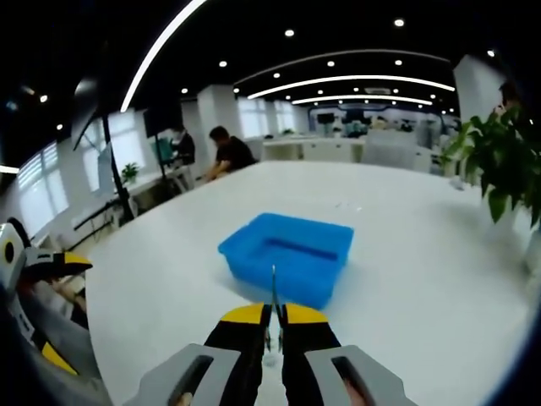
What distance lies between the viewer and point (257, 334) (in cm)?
6.6

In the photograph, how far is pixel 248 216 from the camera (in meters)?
0.468

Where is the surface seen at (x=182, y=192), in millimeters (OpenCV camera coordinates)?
(-1206, -301, 2140)

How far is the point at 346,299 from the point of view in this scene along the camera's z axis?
0.204 meters

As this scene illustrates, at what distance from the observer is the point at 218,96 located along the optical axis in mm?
3281

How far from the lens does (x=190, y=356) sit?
45mm

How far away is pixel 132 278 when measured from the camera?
0.899ft

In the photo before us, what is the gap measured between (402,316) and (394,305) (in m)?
0.022

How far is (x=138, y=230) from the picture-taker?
0.488 m

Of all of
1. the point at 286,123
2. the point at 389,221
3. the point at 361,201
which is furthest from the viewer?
the point at 286,123

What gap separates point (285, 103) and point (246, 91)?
1.363 m

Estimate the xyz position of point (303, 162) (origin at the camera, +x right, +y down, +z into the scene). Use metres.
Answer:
(0.181, -0.308, 1.009)

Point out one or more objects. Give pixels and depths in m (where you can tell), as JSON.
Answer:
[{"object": "container", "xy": [287, 255], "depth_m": 0.301}, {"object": "tweezers", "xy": [275, 297]}]

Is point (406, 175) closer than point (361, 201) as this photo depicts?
No

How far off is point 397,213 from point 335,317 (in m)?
0.329

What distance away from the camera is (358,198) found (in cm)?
47.9

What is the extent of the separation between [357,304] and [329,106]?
576.1cm

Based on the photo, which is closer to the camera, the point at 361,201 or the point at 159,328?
the point at 159,328
